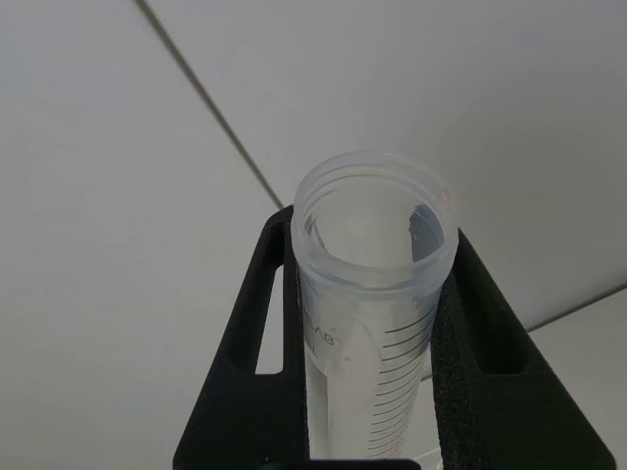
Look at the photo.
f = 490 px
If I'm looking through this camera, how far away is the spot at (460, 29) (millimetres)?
278 millimetres
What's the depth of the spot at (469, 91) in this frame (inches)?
11.8 inches
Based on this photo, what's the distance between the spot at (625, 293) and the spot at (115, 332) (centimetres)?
43.7 centimetres
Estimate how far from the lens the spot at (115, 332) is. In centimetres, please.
36.0 centimetres
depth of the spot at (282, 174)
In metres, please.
0.307 metres
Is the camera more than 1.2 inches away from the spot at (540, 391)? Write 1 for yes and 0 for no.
1
